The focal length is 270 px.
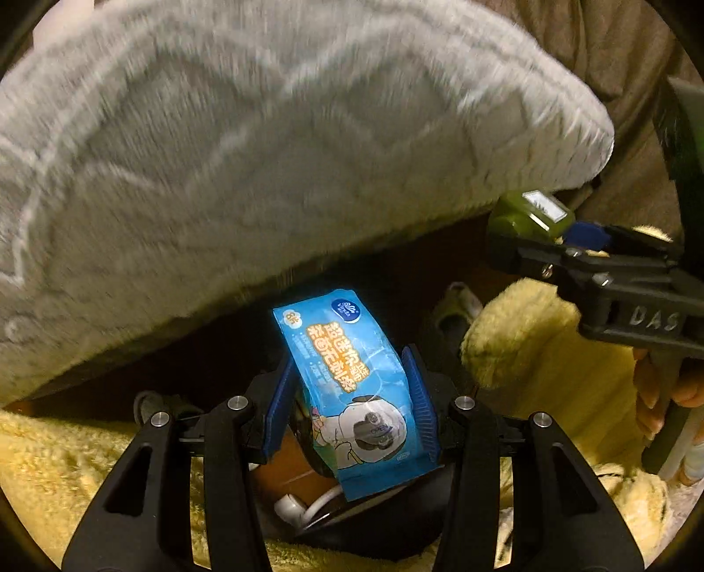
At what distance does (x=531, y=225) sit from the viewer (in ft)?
0.386

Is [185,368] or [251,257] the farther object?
[185,368]

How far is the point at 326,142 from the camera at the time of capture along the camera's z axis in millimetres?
103

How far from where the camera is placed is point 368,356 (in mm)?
112

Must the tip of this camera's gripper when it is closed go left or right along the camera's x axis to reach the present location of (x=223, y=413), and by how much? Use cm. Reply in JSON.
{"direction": "left", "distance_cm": 3.7}

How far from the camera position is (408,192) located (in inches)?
6.64

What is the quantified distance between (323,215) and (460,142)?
0.314 feet

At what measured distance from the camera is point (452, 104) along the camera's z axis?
0.370ft

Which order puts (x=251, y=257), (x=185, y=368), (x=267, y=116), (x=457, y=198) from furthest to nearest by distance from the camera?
(x=185, y=368), (x=457, y=198), (x=251, y=257), (x=267, y=116)

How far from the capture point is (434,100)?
10.8 cm

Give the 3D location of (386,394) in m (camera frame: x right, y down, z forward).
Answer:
(0.013, 0.044, 0.100)

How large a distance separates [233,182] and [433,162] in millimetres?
115

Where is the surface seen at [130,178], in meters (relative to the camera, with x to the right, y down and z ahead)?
(-0.078, -0.037, 0.066)

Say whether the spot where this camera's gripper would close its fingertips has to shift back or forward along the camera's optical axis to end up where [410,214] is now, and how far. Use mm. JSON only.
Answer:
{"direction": "forward", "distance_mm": 65}

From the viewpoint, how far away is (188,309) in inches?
5.76

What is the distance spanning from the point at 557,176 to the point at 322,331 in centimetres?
36.5

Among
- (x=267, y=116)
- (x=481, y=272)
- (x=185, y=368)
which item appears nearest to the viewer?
(x=267, y=116)

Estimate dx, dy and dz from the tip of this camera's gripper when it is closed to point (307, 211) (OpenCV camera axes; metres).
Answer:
(-0.023, -0.072, 0.008)

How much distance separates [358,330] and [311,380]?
31 mm

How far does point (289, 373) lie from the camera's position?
9.5 cm

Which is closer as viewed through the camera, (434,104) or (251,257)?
(434,104)

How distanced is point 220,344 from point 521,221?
462 millimetres

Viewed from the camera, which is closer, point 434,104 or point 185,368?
point 434,104

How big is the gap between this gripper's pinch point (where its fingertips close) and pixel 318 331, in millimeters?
24

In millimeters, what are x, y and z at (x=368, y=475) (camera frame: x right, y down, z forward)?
(6, 72, 83)

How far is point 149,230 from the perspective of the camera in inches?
3.36

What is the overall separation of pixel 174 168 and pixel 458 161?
0.164 meters
